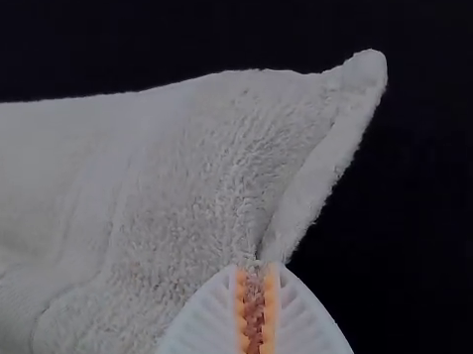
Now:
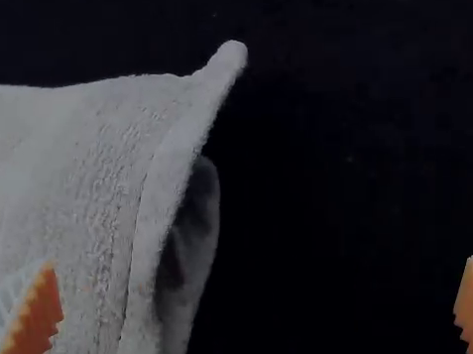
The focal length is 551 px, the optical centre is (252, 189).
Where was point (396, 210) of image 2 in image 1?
out of view
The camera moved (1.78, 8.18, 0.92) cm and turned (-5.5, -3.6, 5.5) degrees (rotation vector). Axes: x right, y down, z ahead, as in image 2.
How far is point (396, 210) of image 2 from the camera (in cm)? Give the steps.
Same point in image 1: out of view, so can't triangulate
Depth by eye ≈ 15.5 cm
